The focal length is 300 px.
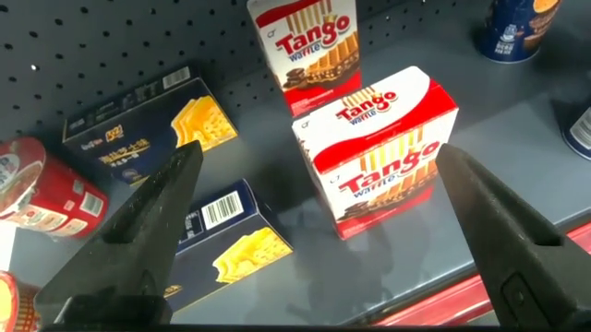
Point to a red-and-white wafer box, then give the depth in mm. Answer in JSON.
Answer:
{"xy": [383, 147], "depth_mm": 188}

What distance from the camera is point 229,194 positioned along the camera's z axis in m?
0.231

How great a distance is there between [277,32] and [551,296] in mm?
285

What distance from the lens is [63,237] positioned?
0.369 m

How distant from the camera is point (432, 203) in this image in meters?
0.301

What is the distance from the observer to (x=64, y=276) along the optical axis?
65mm

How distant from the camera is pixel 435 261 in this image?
0.902ft

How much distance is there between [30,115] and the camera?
318 millimetres

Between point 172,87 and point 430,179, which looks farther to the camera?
point 172,87

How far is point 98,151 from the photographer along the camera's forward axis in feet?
1.105

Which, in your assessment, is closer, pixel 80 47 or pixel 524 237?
pixel 524 237

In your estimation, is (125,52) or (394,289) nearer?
(394,289)

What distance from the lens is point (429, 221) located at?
293 mm

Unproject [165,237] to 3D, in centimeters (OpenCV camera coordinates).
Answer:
(-3.7, 1.9, 8.7)

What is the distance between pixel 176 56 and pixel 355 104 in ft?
0.747

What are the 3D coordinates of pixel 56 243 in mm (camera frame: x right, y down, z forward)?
(-306, 91, 385)

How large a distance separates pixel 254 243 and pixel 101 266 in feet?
0.622

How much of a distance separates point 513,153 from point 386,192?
16.7cm
